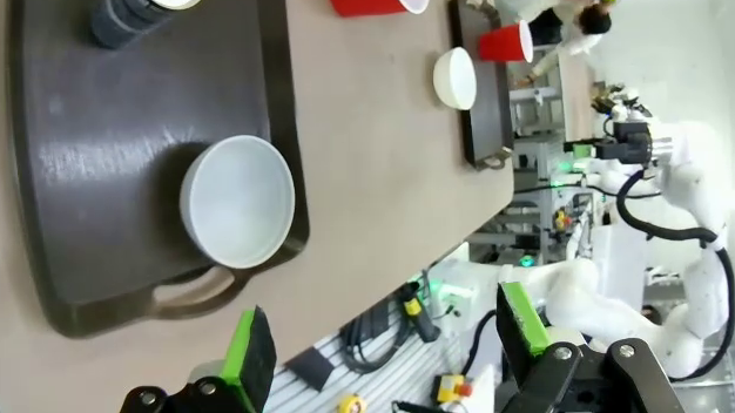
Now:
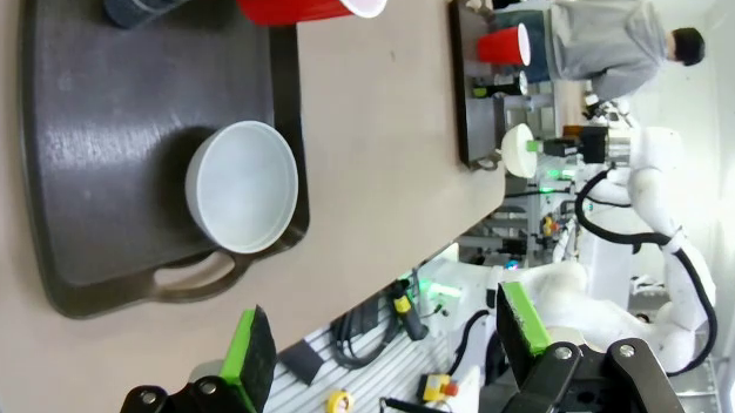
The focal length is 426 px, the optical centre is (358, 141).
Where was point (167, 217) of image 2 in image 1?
[163, 234]
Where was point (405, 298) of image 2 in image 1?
[415, 301]
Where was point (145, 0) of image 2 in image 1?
[127, 22]
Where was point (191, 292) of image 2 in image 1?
[191, 308]
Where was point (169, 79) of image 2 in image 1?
[160, 96]
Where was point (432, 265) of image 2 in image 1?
[442, 266]
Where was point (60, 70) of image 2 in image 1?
[49, 94]
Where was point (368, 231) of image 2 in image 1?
[371, 238]
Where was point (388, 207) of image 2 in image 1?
[391, 212]
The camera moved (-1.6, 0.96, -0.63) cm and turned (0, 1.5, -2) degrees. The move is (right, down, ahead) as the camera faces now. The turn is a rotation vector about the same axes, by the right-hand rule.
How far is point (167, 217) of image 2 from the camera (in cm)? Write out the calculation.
Same point in image 1: (163, 234)
Lens distortion: too large to triangulate
Depth by eye ≈ 35.4 cm
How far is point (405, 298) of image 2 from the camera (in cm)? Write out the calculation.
Same point in image 1: (415, 301)
Lens distortion: too large to triangulate
Depth by eye ≈ 93.0 cm
